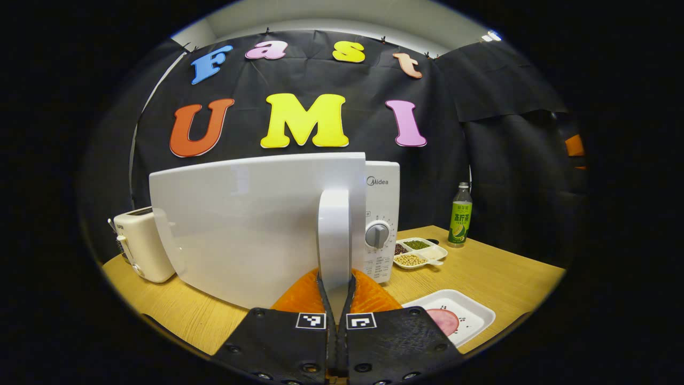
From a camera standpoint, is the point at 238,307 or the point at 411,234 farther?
the point at 411,234

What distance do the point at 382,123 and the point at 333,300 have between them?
2.426 ft

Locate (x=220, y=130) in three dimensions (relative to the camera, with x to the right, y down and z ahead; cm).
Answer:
(-46.9, -28.9, 50.7)

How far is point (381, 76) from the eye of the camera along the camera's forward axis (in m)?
0.662

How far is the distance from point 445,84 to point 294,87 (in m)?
0.916

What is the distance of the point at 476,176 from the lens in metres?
0.700

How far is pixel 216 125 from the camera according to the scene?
1.632ft

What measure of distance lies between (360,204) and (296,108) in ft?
2.111

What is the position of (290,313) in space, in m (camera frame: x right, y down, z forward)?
(-0.024, 0.065, 0.062)

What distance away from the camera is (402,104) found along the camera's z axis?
681mm

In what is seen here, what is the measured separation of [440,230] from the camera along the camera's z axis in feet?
1.816

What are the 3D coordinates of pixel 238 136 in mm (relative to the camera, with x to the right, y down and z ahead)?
(-390, -257, 532)

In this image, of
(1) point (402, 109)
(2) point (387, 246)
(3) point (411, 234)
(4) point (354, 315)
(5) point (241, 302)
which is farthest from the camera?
(1) point (402, 109)

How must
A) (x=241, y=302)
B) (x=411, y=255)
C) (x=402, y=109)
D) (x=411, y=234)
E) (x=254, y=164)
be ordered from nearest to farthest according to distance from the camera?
(x=254, y=164) → (x=241, y=302) → (x=411, y=255) → (x=411, y=234) → (x=402, y=109)

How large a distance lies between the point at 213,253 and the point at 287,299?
0.110 metres

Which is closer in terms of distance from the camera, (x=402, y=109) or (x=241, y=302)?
(x=241, y=302)

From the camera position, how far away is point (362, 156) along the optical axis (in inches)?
4.89

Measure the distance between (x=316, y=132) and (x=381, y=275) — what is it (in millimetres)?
583

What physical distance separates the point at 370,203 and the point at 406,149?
0.578m

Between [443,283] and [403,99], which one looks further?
[403,99]

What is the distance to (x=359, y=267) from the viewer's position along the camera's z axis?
0.460 feet

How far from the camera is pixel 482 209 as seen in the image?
2.276 feet

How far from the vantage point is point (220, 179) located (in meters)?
0.117
